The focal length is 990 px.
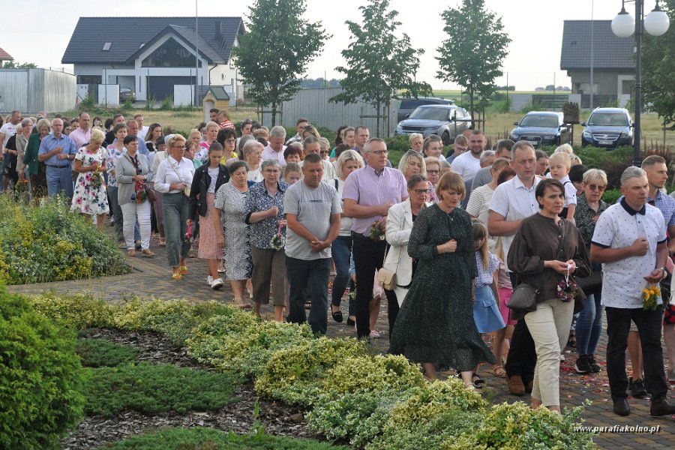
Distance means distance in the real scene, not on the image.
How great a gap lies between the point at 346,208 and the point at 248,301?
2.82 m

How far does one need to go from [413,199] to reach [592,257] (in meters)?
1.73

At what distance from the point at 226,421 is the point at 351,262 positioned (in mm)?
5179

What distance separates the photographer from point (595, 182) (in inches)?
392

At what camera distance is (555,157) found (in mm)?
10367

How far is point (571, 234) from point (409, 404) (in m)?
2.25

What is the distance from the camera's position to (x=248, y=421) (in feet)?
24.3

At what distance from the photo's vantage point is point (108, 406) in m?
7.42

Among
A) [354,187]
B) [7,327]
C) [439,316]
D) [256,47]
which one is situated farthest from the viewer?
[256,47]

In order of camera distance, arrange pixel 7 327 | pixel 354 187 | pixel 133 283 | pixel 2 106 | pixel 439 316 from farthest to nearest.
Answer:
pixel 2 106 > pixel 133 283 > pixel 354 187 > pixel 439 316 > pixel 7 327

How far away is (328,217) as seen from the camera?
10125 mm

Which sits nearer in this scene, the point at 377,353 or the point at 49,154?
the point at 377,353

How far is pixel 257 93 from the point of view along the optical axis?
41531mm

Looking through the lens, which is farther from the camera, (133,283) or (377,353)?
(133,283)

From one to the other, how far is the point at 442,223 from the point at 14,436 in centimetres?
412

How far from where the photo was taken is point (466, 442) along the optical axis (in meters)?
5.98

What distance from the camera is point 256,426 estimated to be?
682 cm

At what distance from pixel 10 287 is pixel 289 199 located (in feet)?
16.7

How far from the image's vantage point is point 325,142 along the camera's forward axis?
546 inches

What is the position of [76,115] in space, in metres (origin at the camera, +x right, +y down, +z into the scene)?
(-15.34, -6.45, 58.09)

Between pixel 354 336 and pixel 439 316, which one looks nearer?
pixel 439 316

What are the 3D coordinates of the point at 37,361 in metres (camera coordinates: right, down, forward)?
(-1.72, 0.79, 5.68)

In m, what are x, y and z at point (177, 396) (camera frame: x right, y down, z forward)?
(-1.25, 1.33, 7.70)
